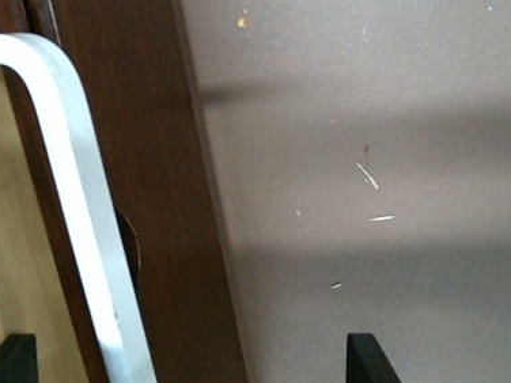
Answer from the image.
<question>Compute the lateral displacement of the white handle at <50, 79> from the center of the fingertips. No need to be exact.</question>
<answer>3 centimetres to the left</answer>
